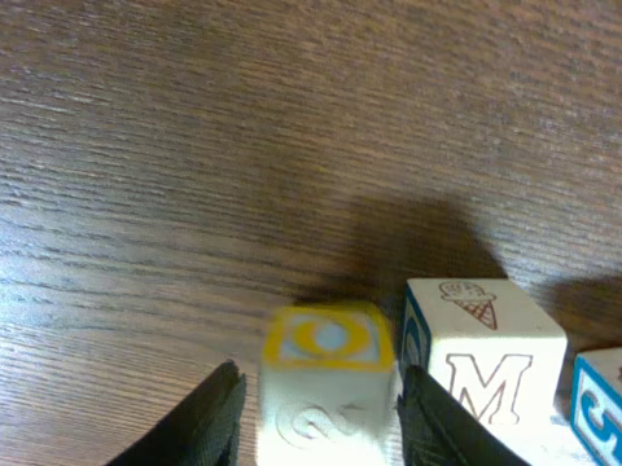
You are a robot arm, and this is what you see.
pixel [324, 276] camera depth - 12.0 cm
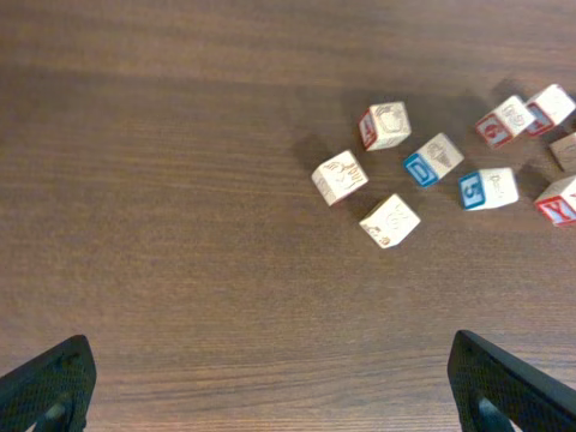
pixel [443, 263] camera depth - 34.5 cm
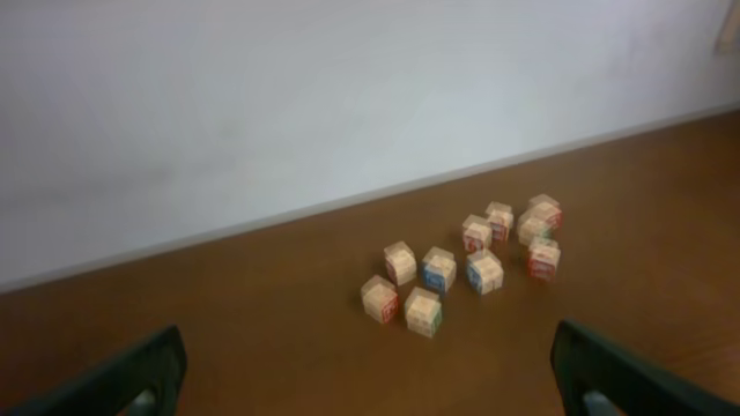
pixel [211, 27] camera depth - 45.4 cm
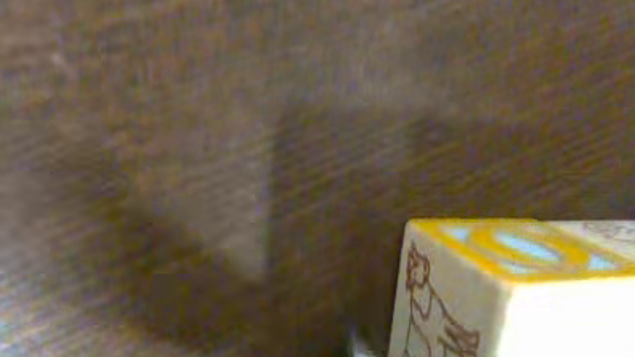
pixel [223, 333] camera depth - 8.8 cm
